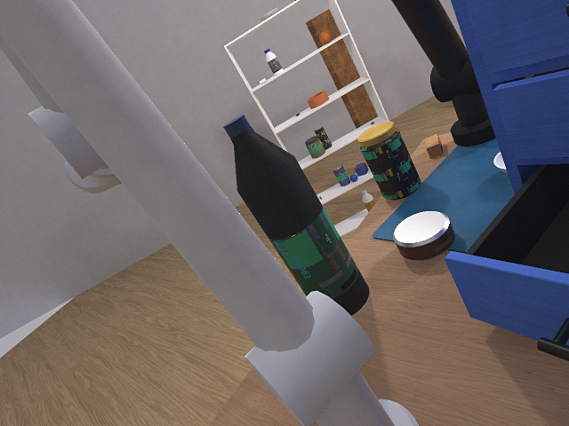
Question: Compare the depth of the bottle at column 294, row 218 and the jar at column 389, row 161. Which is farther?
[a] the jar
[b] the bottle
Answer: [a]

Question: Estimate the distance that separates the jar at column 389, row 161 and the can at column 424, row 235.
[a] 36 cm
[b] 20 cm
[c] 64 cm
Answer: [b]

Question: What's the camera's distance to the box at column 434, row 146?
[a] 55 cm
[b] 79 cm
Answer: [b]

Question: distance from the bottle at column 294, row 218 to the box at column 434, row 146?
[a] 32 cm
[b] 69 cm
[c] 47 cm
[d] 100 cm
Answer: [c]

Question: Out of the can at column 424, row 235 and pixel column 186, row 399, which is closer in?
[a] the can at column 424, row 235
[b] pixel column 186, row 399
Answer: [a]

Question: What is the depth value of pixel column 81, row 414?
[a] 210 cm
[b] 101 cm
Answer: [a]

